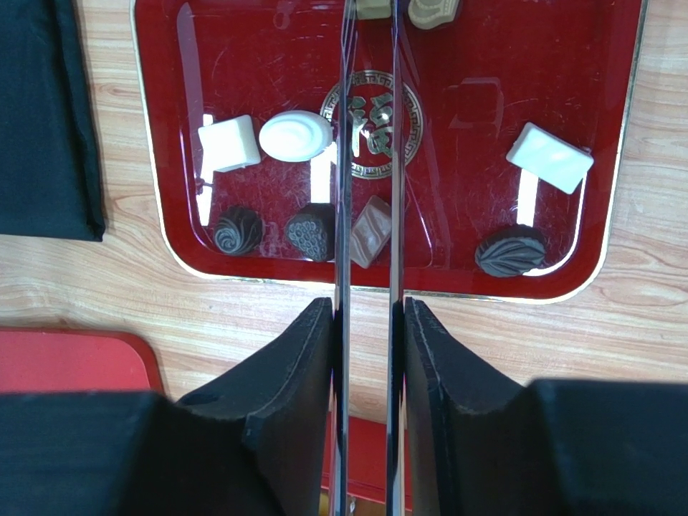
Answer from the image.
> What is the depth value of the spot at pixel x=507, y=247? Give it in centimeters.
That's 23.2cm.
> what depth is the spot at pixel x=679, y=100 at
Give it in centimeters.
Looks like 20.6cm.
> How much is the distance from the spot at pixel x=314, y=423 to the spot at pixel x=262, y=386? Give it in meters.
Around 0.027m.
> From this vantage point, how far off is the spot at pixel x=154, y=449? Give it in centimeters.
Roughly 3.6cm from the viewpoint.
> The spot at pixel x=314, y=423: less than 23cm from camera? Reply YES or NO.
YES.
